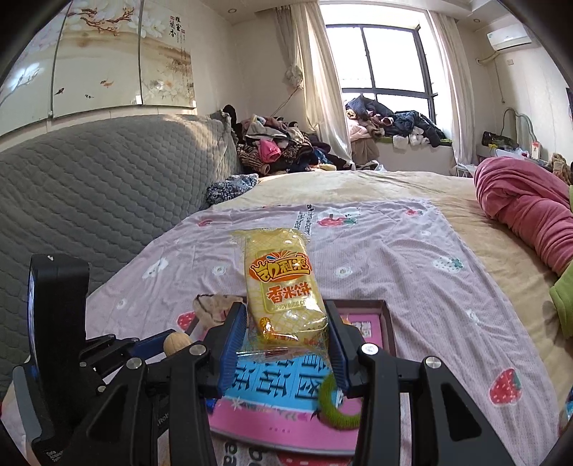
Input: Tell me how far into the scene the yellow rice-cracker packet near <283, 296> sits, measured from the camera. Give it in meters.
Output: 0.109
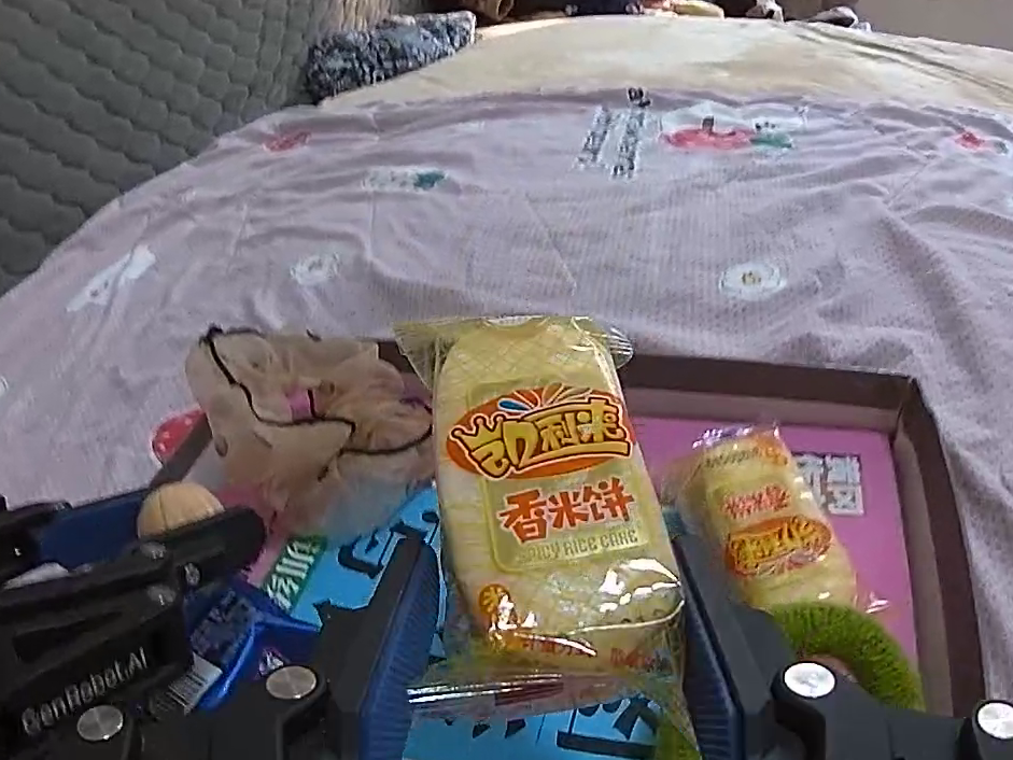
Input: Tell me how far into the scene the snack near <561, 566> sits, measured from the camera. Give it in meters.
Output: 0.104
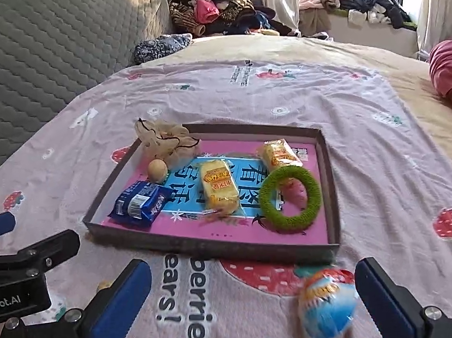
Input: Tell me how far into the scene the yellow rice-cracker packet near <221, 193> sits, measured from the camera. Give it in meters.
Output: 0.293
